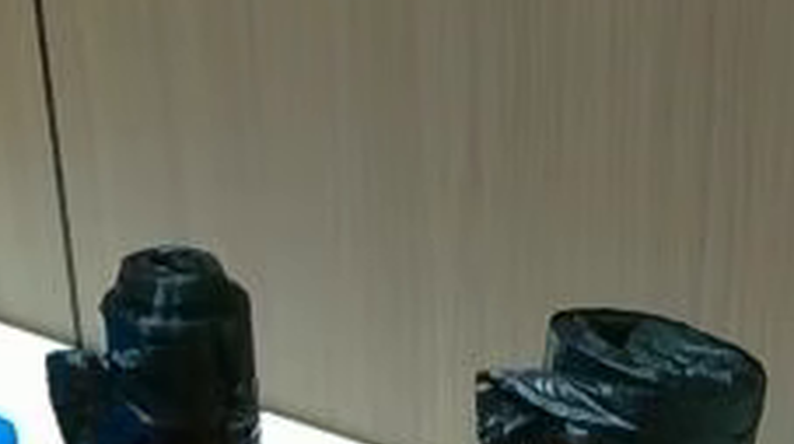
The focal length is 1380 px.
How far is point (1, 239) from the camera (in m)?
0.739
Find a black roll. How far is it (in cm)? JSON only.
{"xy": [152, 407], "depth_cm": 34.7}
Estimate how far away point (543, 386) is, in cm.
28.8
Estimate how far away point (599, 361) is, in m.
0.280
